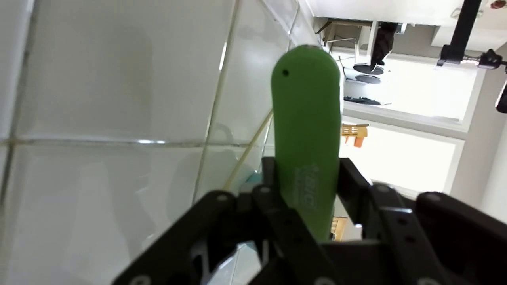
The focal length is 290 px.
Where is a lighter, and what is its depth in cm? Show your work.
Pixel: (307, 119)
Opposite edges: (274, 143), (339, 142)
Size in the image = √((339 − 274)² + (143 − 142)²) = 65 px
Actual size ≈ 3.2 cm
Distance = focal length × actual size ÷ size in the image = 290 × 3.2 ÷ 65 = 14.3 cm
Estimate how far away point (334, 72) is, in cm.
13.1
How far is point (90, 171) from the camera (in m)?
0.119
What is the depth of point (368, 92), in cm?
520.1
